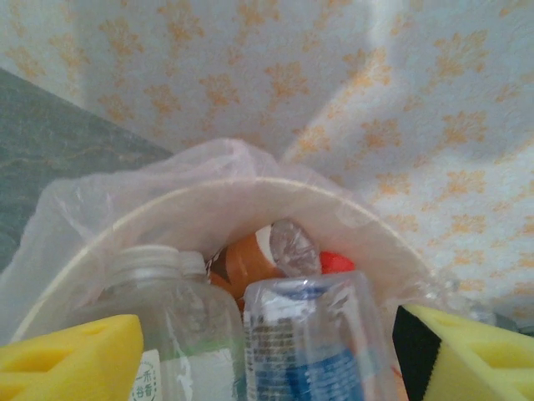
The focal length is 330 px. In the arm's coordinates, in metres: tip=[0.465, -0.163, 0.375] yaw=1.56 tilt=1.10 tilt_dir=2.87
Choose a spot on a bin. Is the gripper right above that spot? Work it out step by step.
Bin: at (250, 188)
Where the gripper would land: (204, 355)
Error right in the image ~ 0.020 m
Error up in the image ~ 0.095 m
Image right, in the arm's axes = (cos(yaw), sin(yaw)) = (cos(1.56), sin(1.56)) = (0.011, 1.000)
Image up, in the arm's axes = (-sin(yaw), cos(yaw)) = (-1.000, 0.011)
Move = error right * image right + error up * image up = 0.020 * (0.011, 1.000) + 0.095 * (-1.000, 0.011) = (-0.095, 0.021) m
Target = tip + move = (0.465, -0.163) + (-0.095, 0.021) = (0.370, -0.142) m
Distance to move = sqrt((-0.095)**2 + 0.021**2) = 0.097 m
Lined up (within 0.02 m)? 0.097 >= 0.02, so no
